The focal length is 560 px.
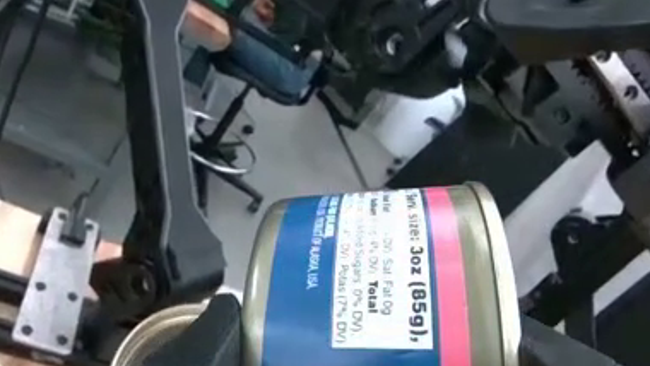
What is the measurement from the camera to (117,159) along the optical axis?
7.019 feet

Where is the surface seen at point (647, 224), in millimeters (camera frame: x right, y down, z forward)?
(140, 18, 243)

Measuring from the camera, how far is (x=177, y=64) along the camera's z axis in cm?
47.0

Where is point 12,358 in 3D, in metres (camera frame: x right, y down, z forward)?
(-0.266, 0.149, 0.449)

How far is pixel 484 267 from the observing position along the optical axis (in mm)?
89

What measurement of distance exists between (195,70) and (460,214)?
2559 mm

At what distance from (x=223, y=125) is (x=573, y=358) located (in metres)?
2.906

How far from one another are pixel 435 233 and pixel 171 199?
1.263 ft

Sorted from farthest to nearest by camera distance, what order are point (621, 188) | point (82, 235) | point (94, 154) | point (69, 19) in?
1. point (69, 19)
2. point (94, 154)
3. point (82, 235)
4. point (621, 188)

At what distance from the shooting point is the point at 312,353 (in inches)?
3.33

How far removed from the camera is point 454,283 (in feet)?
0.287

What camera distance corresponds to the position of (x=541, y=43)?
207mm

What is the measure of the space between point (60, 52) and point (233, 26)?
3.897 feet

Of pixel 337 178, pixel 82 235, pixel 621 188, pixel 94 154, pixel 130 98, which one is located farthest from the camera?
pixel 337 178

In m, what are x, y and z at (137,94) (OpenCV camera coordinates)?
(-0.154, -0.072, 0.456)

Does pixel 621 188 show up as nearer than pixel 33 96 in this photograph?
Yes

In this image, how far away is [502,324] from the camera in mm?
84

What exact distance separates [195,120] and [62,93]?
75.8 cm

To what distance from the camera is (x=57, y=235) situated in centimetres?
55.9

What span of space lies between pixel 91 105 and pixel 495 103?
2302 mm

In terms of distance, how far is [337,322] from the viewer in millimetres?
86

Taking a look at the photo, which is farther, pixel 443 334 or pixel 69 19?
pixel 69 19

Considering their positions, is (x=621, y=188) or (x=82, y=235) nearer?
(x=621, y=188)
